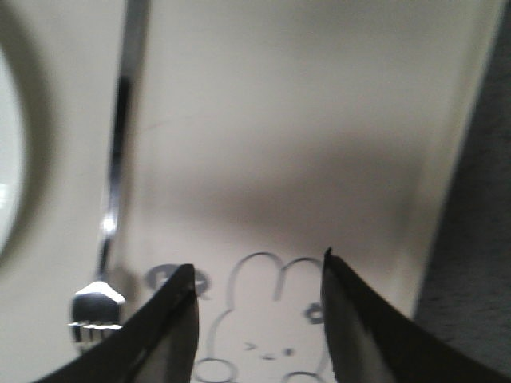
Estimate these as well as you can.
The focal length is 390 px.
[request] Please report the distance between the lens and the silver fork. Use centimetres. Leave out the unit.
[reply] 17.9
